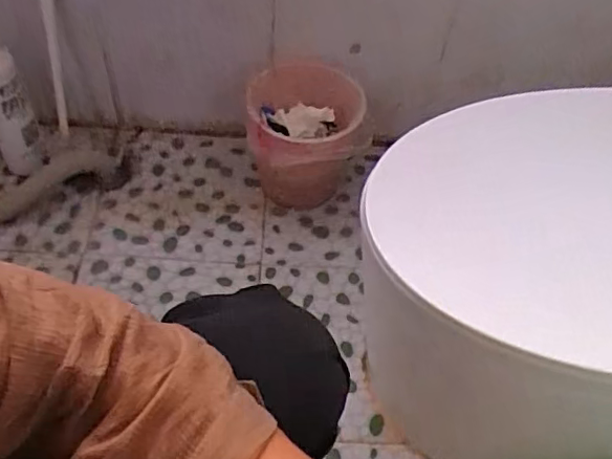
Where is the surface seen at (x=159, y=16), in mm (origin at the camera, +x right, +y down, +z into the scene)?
(-298, -434, 1228)

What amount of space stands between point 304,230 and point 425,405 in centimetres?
40.5

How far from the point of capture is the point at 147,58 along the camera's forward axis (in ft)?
4.026

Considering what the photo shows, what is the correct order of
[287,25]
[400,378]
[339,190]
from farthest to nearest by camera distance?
[287,25] > [339,190] > [400,378]

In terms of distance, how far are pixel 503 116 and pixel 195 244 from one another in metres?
0.599

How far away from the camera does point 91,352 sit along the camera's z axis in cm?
32.8

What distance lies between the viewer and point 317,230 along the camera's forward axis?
112.4 centimetres

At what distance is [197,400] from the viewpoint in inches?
12.86

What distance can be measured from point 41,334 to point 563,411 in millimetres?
654

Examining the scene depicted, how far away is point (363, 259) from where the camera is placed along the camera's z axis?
1072 mm

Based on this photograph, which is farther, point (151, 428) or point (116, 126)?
point (116, 126)

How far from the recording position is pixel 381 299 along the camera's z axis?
3.300 feet

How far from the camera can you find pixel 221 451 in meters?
0.322

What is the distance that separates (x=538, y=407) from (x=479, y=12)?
75.4 cm

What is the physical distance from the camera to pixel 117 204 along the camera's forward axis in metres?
1.134

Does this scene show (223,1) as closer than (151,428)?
No

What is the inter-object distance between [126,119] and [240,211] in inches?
12.13

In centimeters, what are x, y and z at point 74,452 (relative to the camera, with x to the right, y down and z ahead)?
(-12.1, 11.7, 31.6)

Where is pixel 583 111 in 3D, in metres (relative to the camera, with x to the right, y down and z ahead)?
(0.321, -0.136, 0.698)

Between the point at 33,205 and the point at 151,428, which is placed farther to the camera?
the point at 33,205

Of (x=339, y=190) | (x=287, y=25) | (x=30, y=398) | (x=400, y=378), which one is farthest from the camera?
(x=287, y=25)

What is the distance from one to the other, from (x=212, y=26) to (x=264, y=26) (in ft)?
0.367

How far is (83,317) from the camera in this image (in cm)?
34.2
